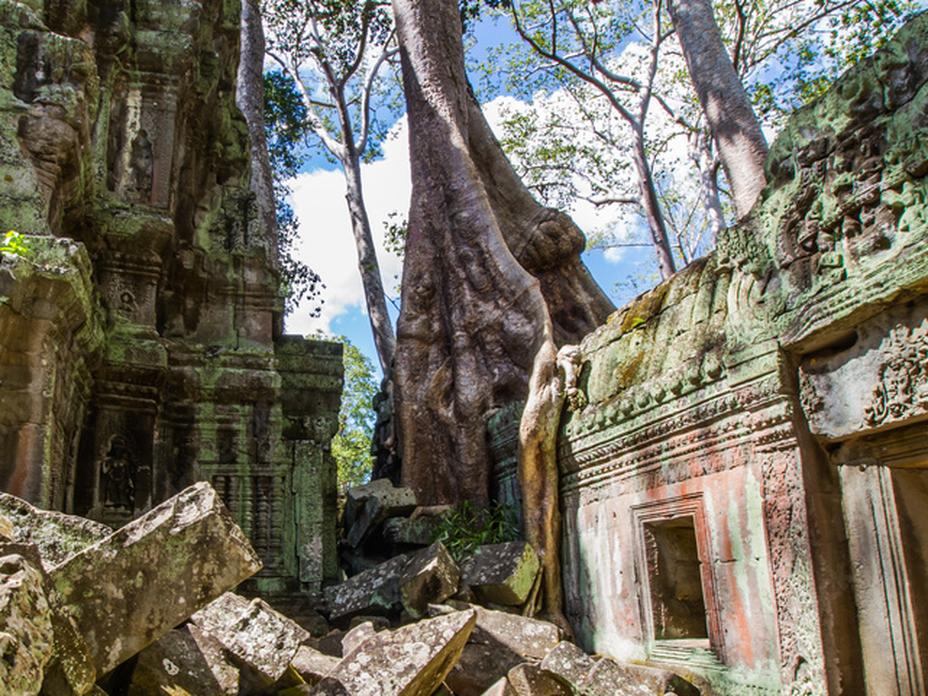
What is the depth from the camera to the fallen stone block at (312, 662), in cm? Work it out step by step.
Opposite edges: (292, 658), (330, 672)
True size across the view ≈ 23.0 cm
Size in pixels = √((330 − 292)² + (672 − 658)²) = 40 px
Focal length ≈ 830 px
Distance = focal length × true size / size in pixels = 830 × 23.0 / 40 = 477.2 cm
